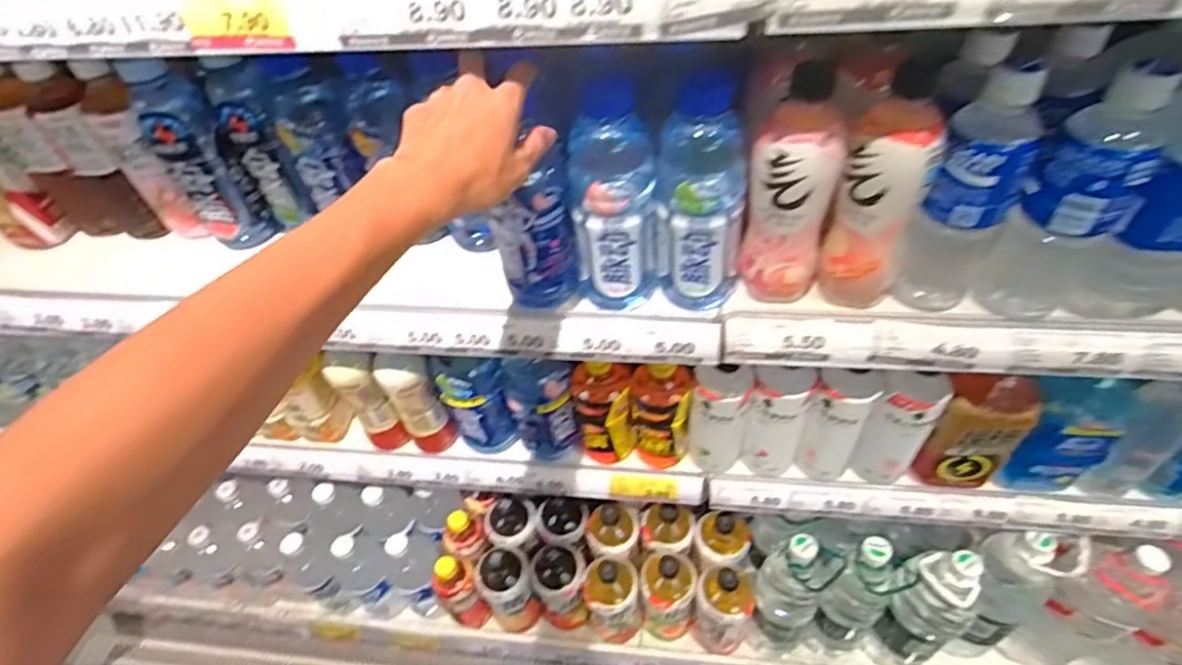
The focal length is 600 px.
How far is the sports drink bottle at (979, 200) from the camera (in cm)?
47.3
